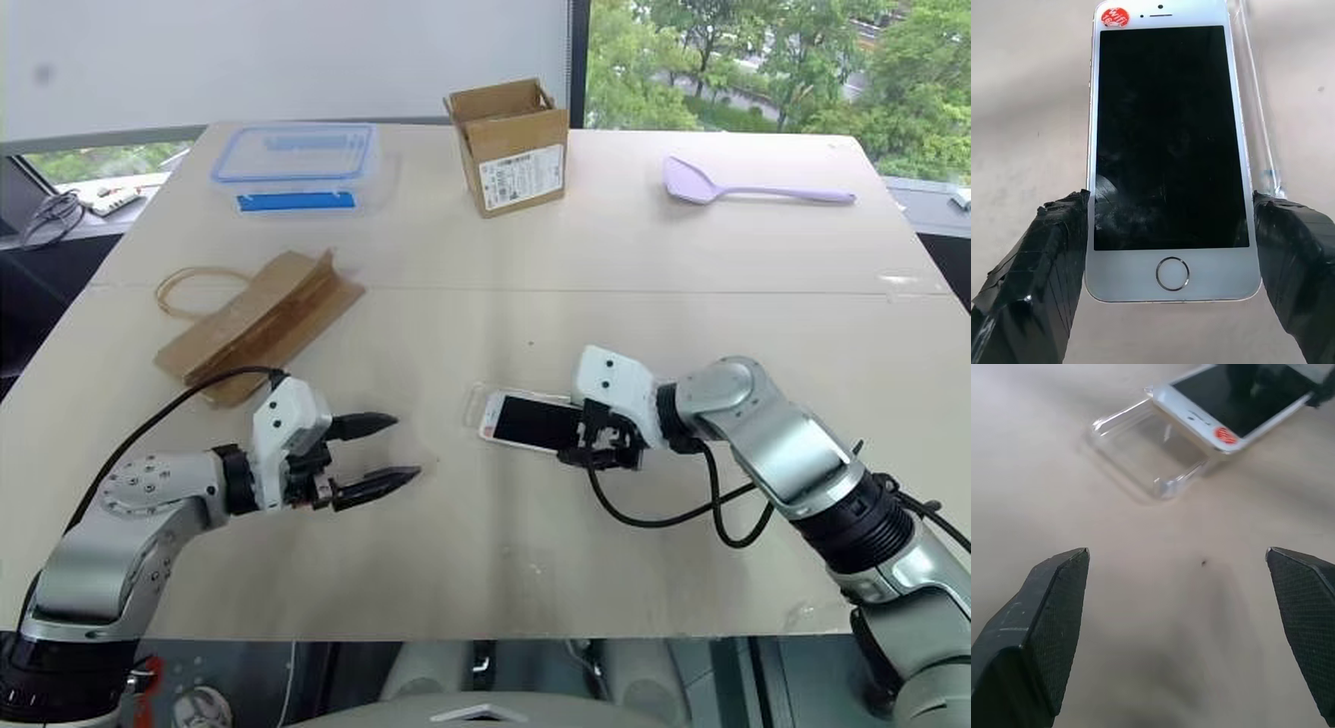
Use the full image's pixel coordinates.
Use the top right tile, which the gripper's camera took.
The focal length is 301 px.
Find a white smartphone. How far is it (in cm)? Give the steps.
Position in the image: (1166, 155)
Edges: (1088, 151), (1246, 151)
Span in pixels = 1246 − 1088 = 158 px
True span ≈ 5.8 cm
Depth = focal length × true span / span in pixels = 301 × 5.8 / 158 = 11.0 cm
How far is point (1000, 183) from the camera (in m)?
0.13
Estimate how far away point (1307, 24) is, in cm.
14.5
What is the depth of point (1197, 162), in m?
0.11
